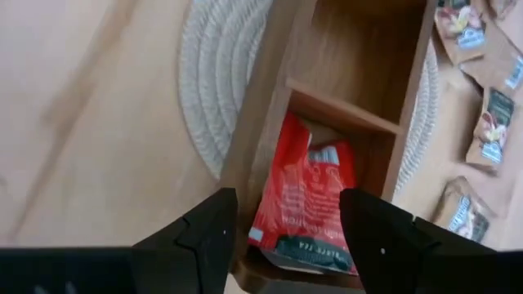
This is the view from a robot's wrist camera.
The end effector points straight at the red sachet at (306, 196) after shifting 1.0 centimetres right and 1.0 centimetres down.
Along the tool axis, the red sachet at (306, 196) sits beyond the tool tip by 1.4 centimetres.
